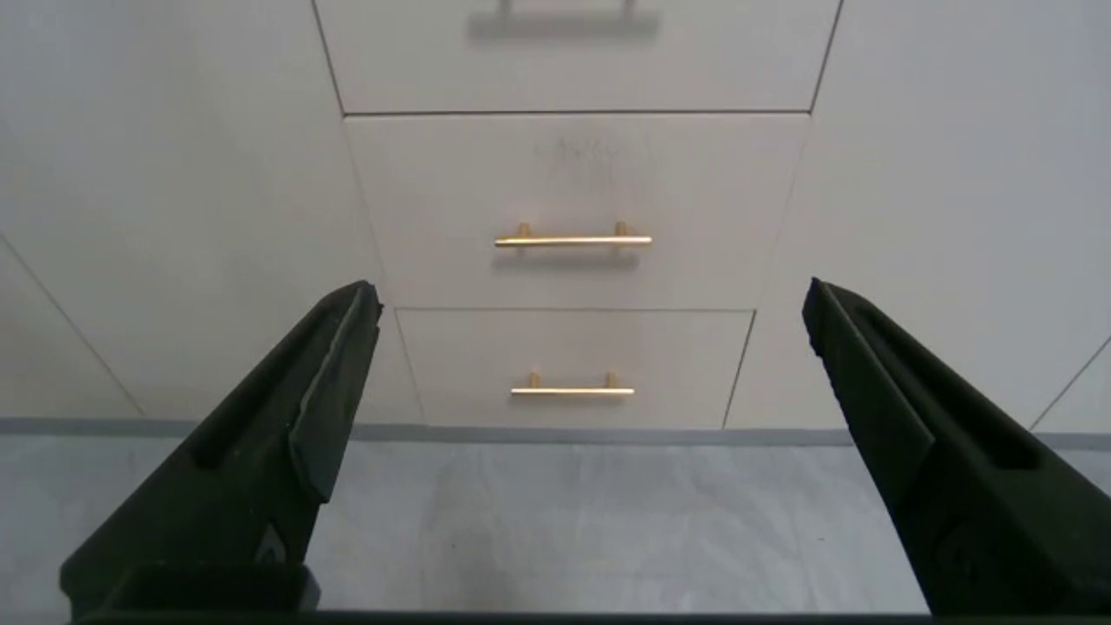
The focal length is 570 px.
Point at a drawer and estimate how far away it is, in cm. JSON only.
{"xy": [429, 54], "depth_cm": 43.4}
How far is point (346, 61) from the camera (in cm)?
43.9
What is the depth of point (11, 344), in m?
0.69
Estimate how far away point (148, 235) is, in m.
0.57
